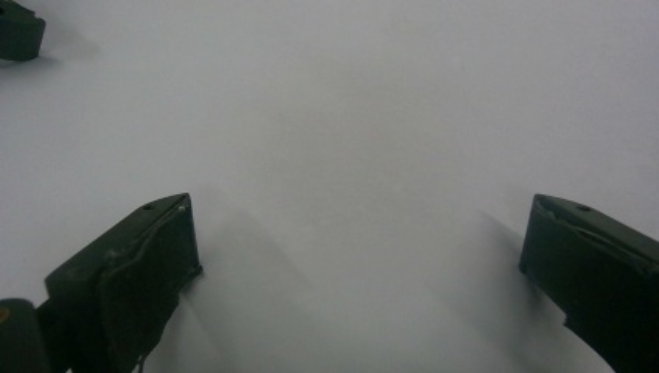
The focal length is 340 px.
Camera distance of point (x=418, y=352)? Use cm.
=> Looks like 9.8 cm.
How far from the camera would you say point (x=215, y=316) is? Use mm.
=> I'd estimate 101 mm.
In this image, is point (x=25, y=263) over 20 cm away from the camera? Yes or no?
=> No
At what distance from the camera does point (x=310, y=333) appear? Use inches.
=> I'd say 3.9 in.
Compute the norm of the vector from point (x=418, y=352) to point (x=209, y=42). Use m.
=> Around 0.146 m.
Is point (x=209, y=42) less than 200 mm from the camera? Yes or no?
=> Yes
